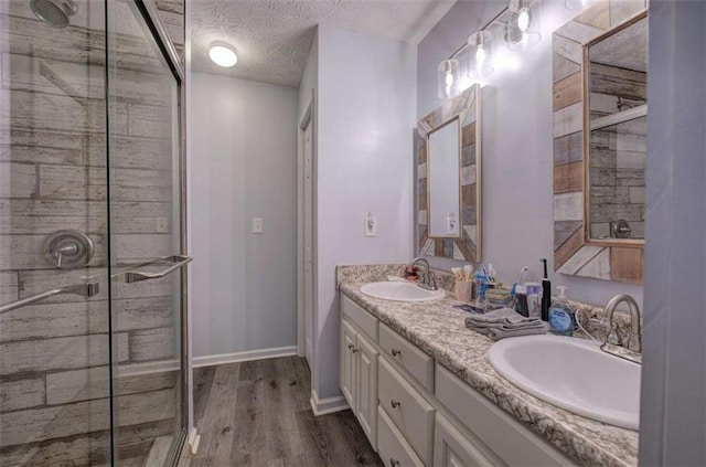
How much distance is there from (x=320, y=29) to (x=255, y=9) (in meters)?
0.38

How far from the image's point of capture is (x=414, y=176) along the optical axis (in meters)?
2.10

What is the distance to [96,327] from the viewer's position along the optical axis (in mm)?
1211

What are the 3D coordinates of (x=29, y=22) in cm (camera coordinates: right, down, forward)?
(-108, -70, 102)

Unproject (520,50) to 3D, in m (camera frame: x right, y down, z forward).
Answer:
(0.71, -0.78, 1.30)

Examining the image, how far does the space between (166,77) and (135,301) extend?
3.46 ft

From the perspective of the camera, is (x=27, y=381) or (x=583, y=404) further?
(x=27, y=381)

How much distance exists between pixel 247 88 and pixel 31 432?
98.0 inches

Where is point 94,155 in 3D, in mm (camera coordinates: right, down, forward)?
(-997, -302, 1182)

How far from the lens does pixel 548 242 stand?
46.1 inches

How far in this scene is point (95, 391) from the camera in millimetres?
1234

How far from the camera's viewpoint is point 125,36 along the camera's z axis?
1213mm

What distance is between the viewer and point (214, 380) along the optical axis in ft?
7.58

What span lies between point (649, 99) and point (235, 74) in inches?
111

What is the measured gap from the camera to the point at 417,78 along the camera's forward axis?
6.86 ft

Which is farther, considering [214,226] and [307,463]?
[214,226]

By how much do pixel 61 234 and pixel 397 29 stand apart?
2053mm

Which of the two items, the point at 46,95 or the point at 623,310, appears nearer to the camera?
the point at 623,310

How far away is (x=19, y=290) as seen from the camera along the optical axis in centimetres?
104

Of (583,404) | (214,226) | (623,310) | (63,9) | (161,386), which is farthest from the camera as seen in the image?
(214,226)

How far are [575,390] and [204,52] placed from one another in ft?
9.15

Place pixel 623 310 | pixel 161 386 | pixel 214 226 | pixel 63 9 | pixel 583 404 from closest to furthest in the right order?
pixel 583 404, pixel 623 310, pixel 63 9, pixel 161 386, pixel 214 226

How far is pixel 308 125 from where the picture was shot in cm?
242
